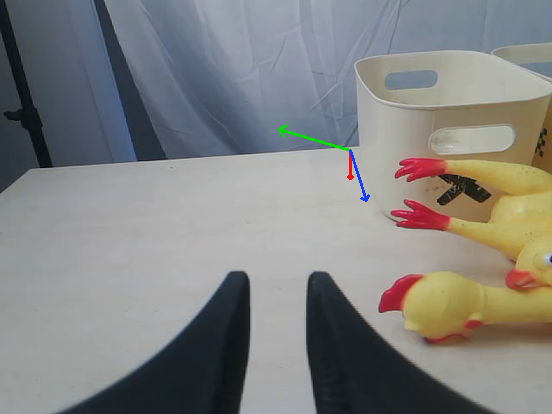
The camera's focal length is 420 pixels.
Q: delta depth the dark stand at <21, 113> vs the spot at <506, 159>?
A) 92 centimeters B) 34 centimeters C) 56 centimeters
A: B) 34 centimeters
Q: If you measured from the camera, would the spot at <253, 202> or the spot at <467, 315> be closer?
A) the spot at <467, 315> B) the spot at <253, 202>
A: A) the spot at <467, 315>
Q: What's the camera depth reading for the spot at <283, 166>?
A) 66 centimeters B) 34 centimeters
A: A) 66 centimeters
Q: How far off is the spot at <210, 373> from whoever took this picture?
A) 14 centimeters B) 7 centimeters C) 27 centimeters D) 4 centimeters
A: B) 7 centimeters
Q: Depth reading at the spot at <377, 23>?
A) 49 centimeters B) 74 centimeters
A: B) 74 centimeters
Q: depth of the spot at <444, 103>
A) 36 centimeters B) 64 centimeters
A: B) 64 centimeters
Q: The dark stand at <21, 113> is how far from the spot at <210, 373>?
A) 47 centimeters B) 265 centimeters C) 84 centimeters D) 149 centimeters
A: C) 84 centimeters
